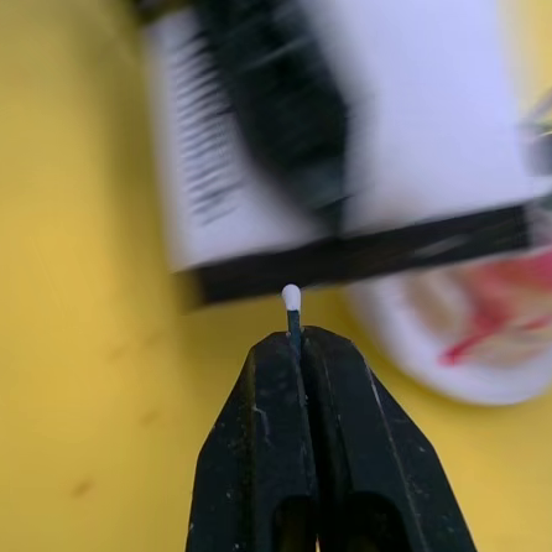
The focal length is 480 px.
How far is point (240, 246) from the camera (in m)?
0.114
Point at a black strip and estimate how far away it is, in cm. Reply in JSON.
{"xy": [357, 260], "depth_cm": 10.8}
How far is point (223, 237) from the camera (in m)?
0.116
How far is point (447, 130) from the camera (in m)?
0.108
